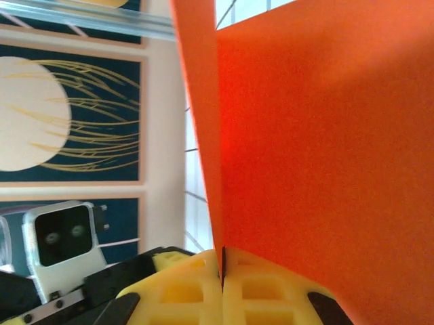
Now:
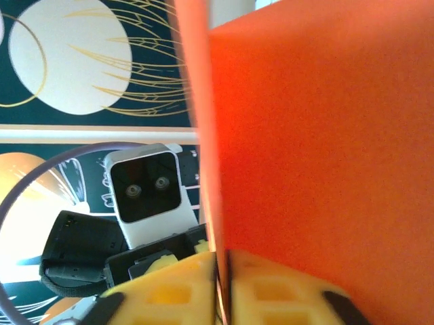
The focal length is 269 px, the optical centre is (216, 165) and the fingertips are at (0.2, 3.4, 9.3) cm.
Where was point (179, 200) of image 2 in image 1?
[91, 245]
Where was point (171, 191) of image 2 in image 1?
[85, 238]
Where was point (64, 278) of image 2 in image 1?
out of view
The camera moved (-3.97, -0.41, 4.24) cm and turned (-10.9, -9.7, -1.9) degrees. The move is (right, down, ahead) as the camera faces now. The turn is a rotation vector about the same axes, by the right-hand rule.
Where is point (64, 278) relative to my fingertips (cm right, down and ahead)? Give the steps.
Match in image 1: out of view, so can't triangulate
Depth by eye ≈ 21.6 cm
Right of the camera ≈ -12.4 cm
Down from the camera ≈ 9.2 cm
From the fingertips = (right, down, depth) - fingertips = (-12.4, 9.2, 21.6) - (0.2, 3.4, 9.3) = (-12.6, 5.8, 12.3) cm
If I closed now, would that point be between the fingertips? no
